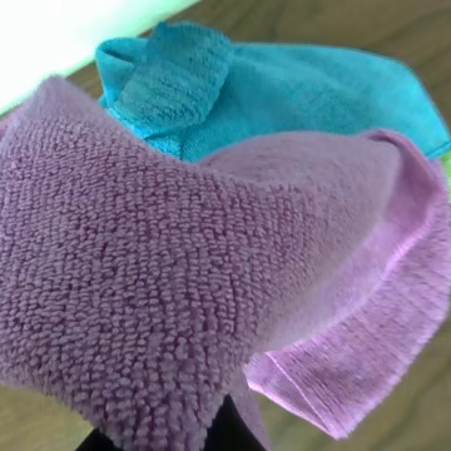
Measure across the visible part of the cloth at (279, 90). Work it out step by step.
Physical span ≈ 20.8 cm
Opposite edges: (104, 92), (424, 89)
Span in pixels = √((424 - 104)² + (92 - 89)²) = 320 px
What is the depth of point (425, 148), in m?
0.235
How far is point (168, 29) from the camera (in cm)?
24.2
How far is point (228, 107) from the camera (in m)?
0.246
